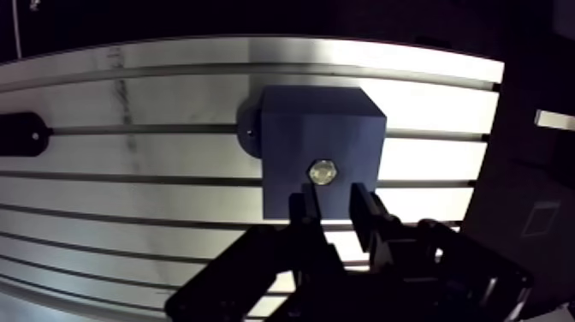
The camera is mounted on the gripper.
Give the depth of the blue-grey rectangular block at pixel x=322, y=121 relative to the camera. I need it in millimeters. 187
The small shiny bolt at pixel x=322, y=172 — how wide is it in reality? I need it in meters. 0.017
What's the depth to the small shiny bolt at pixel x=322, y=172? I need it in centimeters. 20.0
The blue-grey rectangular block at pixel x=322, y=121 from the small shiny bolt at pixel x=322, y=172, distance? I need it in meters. 0.033
